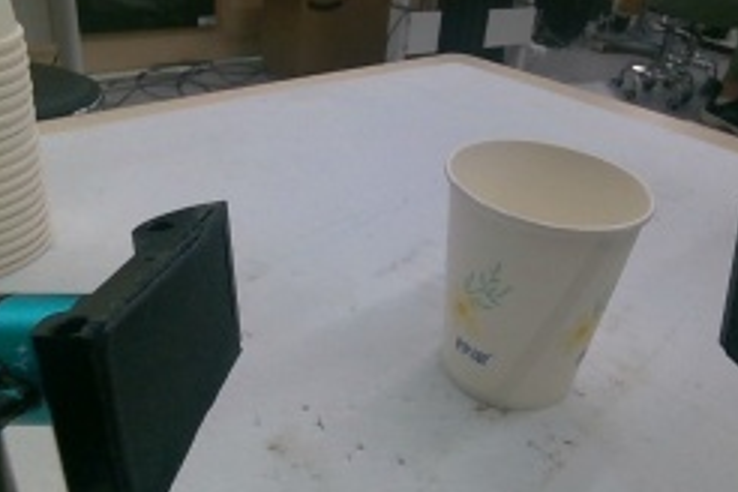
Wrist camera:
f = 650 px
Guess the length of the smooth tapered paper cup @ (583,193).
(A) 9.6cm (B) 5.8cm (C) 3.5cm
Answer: (A)
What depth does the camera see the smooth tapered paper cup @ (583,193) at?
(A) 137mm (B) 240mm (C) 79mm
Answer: (B)
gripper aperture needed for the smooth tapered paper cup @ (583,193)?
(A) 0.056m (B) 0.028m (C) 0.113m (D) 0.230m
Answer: (A)
